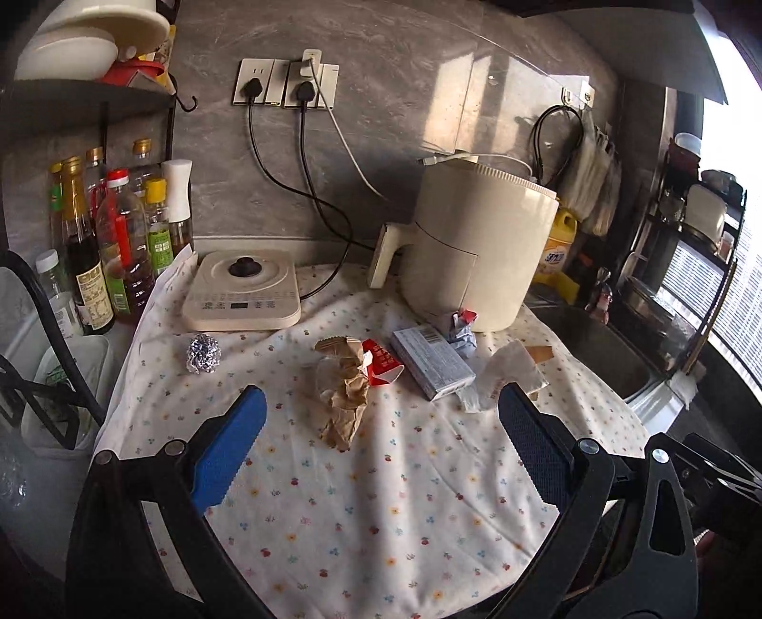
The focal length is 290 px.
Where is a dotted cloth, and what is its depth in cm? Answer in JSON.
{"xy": [422, 521], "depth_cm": 19.9}
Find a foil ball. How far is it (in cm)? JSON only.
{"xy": [205, 353], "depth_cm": 27.3}
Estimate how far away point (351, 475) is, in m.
0.230
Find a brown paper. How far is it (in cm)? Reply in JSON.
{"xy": [345, 396], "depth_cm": 28.5}
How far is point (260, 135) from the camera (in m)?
0.420
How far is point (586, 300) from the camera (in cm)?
68.4
